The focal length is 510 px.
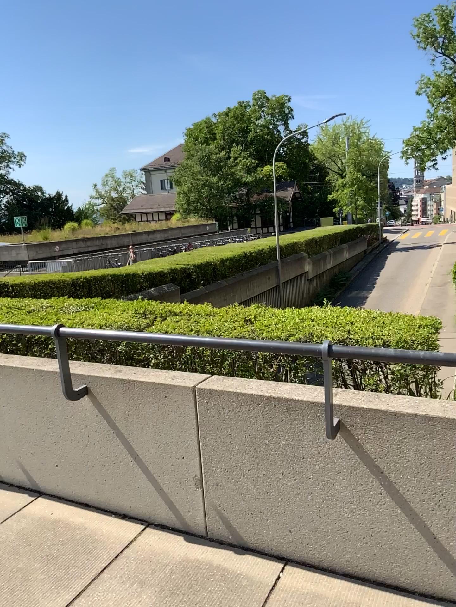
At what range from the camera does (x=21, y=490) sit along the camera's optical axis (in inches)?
118

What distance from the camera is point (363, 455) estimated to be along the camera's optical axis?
2043 mm

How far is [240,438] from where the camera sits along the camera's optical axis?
7.52 ft

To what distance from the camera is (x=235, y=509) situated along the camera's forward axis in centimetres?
239

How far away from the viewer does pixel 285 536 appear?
230cm

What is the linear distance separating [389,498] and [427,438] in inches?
12.0

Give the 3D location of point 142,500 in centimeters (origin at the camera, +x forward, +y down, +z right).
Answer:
(265, 107, -44)

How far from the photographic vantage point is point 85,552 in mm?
2395

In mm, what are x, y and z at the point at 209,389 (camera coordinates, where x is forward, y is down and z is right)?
(2344, 427, -84)

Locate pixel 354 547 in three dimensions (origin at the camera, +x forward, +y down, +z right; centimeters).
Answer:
(215, 107, 54)

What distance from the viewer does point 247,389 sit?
2.26 metres

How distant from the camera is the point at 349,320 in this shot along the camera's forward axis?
3289 mm

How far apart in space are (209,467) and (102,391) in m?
0.69

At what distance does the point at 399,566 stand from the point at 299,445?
617 millimetres

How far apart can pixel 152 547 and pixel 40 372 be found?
112 cm

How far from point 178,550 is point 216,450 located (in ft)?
1.69

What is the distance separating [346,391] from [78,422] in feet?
4.90

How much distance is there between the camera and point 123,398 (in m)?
2.57
